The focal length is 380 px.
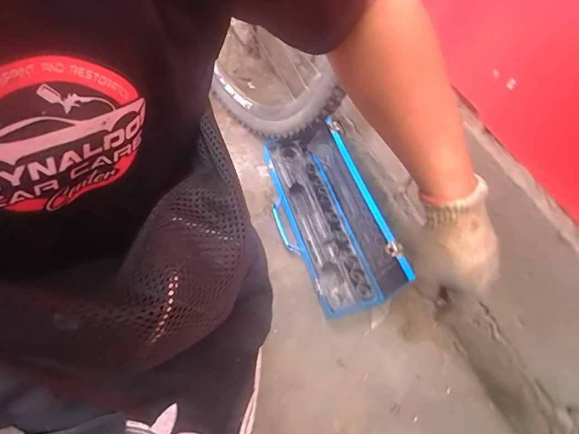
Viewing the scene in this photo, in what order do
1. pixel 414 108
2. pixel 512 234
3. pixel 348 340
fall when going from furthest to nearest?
1. pixel 348 340
2. pixel 512 234
3. pixel 414 108

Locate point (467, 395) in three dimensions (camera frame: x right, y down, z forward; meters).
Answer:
(0.302, 0.304, 0.664)

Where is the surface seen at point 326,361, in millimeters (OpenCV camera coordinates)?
(66, 261, 688)

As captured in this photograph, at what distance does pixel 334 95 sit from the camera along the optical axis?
664 mm

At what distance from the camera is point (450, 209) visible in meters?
0.37

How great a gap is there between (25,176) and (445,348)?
0.72m

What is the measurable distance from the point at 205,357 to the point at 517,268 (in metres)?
0.45

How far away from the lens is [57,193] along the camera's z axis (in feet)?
0.52

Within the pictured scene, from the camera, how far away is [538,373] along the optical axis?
22.09 inches

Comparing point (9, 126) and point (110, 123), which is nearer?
point (9, 126)

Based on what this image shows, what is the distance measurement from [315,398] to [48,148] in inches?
24.78

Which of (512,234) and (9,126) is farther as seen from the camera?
(512,234)

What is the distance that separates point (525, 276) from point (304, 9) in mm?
482

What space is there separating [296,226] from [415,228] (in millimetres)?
234

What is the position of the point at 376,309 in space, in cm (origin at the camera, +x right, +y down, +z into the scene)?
(16.6, 17.8, 73.6)

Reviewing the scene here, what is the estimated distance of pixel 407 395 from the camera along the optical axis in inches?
26.12

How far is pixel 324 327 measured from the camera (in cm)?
72.4

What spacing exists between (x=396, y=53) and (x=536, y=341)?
18.53 inches

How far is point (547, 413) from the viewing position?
22.04 inches

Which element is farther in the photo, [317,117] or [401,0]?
[317,117]

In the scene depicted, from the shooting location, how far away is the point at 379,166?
77.5 centimetres

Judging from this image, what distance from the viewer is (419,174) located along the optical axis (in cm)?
37.5

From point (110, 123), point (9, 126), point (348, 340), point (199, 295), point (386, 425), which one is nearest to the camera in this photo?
point (9, 126)
